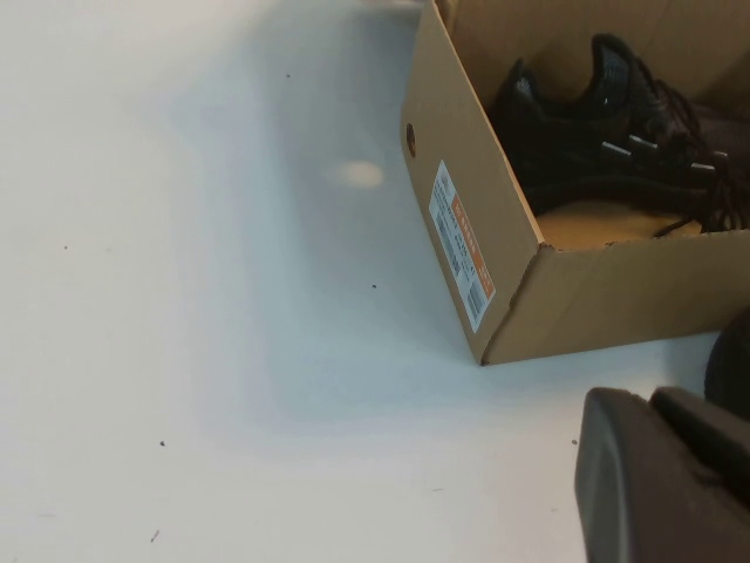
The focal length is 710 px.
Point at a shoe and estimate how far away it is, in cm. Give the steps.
Position in the image: (628, 143)
Edges: (619, 39), (619, 201)
Size in pixels = 201 - 39 = 162 px
True size ≈ 12.0 cm
Depth = focal length * true size / size in pixels = 710 * 12.0 / 162 = 52.6 cm
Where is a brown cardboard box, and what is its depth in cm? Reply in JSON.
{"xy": [574, 280], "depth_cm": 38.4}
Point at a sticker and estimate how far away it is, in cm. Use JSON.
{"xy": [470, 270], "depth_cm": 44.0}
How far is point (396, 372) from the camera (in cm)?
44.5
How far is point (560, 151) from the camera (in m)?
0.49
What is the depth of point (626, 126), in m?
0.49
